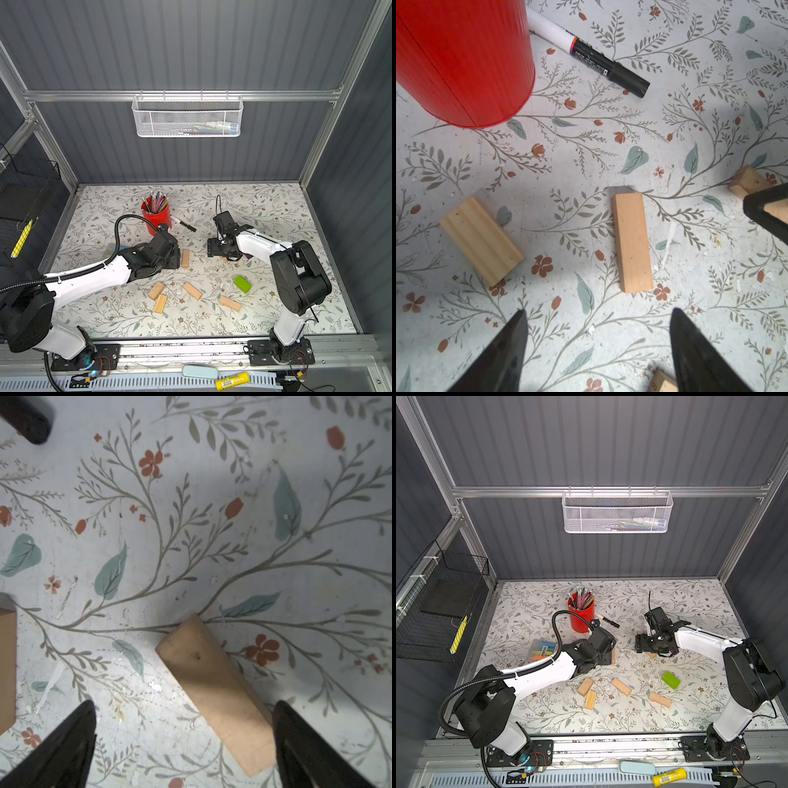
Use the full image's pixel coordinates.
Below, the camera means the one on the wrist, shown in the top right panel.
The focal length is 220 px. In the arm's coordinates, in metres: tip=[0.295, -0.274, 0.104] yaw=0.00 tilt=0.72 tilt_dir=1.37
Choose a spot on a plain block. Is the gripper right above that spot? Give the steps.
Plain block: at (633, 242)
Going straight down, the gripper lands at: (578, 289)
Offset right in the picture ≈ 0.043 m
Offset up in the picture ≈ 0.035 m
Picture right, in the arm's axes = (cos(yaw), sin(yaw)) = (cos(0.00), sin(0.00)) = (1.000, 0.000)
Picture up, in the arm's axes = (-sin(yaw), cos(yaw)) = (0.000, 1.000)
Move = offset right * picture right + offset up * picture up = 0.043 * (1.000, 0.000) + 0.035 * (0.000, 1.000) = (0.043, 0.035) m
Goal = tip + move = (0.295, -0.274) + (0.043, 0.035) = (0.338, -0.239) m
Distance to move = sqrt(0.043^2 + 0.035^2) = 0.055 m
Lined up (within 0.02 m)? 0.055 >= 0.02, so no
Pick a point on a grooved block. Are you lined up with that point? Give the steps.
Grooved block: at (481, 239)
Going straight down, the gripper lands at: (578, 289)
Offset right in the picture ≈ -0.074 m
Offset up in the picture ≈ 0.037 m
Picture right, in the arm's axes = (cos(yaw), sin(yaw)) = (cos(0.00), sin(0.00)) = (1.000, 0.000)
Picture up, in the arm's axes = (-sin(yaw), cos(yaw)) = (0.000, 1.000)
Move = offset right * picture right + offset up * picture up = -0.074 * (1.000, 0.000) + 0.037 * (0.000, 1.000) = (-0.074, 0.037) m
Goal = tip + move = (0.295, -0.274) + (-0.074, 0.037) = (0.221, -0.237) m
Distance to move = sqrt((-0.074)^2 + 0.037^2) = 0.083 m
Lined up (within 0.02 m)? 0.083 >= 0.02, so no
